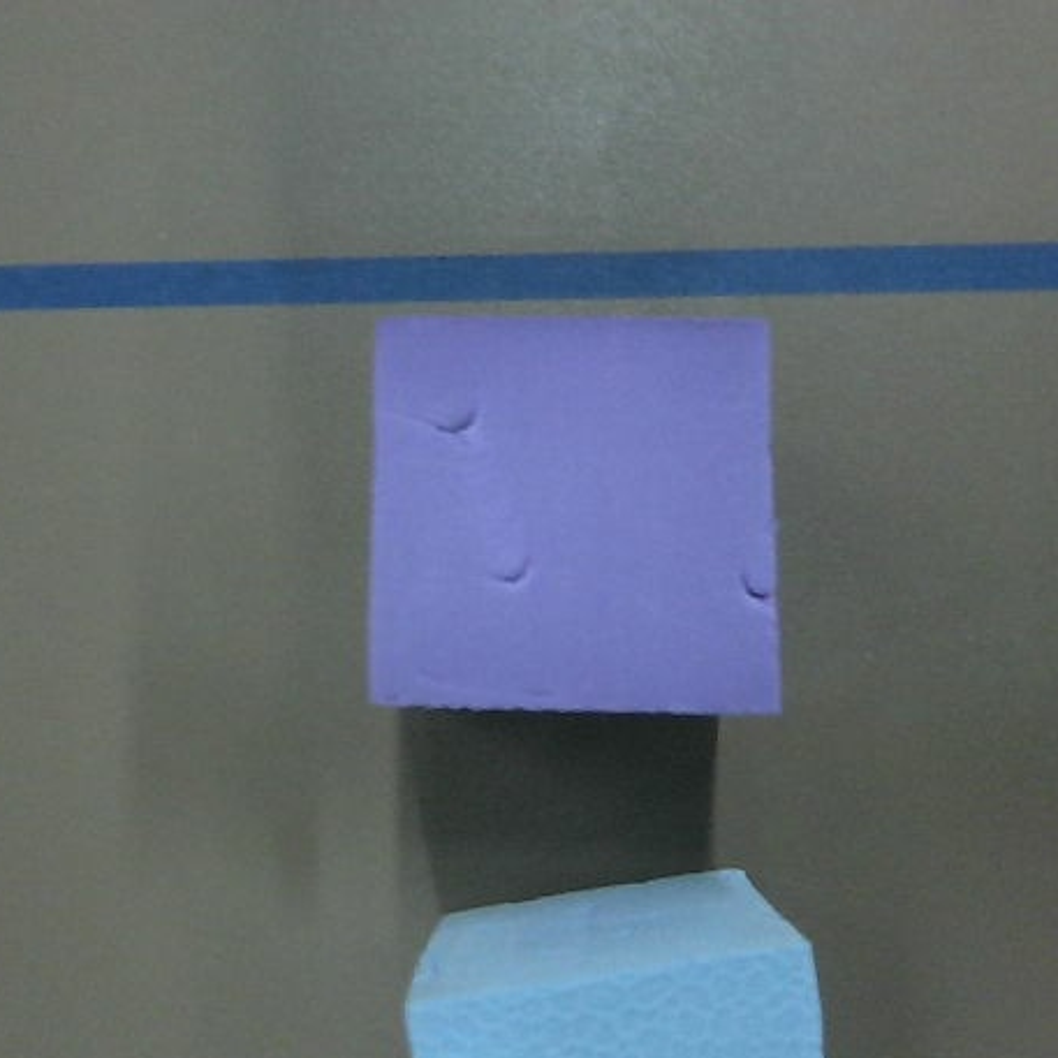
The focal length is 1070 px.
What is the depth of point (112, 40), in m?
0.267
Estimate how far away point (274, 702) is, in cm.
24.2
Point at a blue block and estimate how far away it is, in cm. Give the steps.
Pixel: (663, 994)
Endpoints: (410, 990), (816, 990)
Size in pixels = 816 - 410 = 406 px
True size ≈ 6.3 cm
Depth = focal length · true size / size in pixels = 1070 · 6.3 / 406 = 16.6 cm
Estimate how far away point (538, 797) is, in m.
0.235
